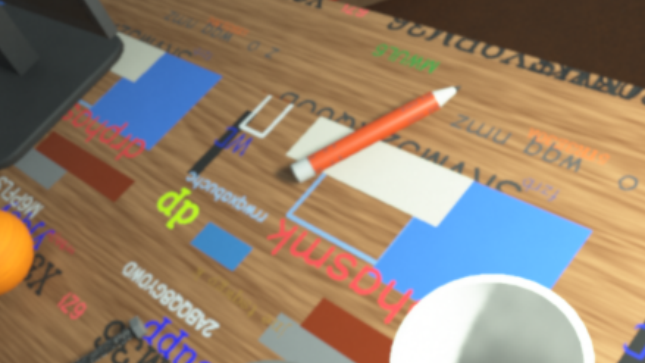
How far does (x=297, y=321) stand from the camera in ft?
1.69

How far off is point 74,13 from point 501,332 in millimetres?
324

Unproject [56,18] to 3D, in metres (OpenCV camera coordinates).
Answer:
(-0.180, -0.110, 0.555)

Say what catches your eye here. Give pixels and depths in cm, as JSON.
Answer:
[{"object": "bolt", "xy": [107, 347], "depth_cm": 53.4}, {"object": "marker", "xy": [370, 134], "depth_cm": 57.6}]

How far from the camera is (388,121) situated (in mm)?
577

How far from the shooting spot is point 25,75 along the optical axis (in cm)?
76.1

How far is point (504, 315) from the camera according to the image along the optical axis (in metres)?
0.39

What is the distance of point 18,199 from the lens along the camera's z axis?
66.8 centimetres

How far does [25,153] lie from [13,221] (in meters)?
0.13

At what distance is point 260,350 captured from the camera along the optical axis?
1.672 feet

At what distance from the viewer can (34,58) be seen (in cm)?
76.8

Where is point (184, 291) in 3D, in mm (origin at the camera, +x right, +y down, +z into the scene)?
(-91, 72, 555)

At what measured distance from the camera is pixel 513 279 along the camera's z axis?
1.211 ft
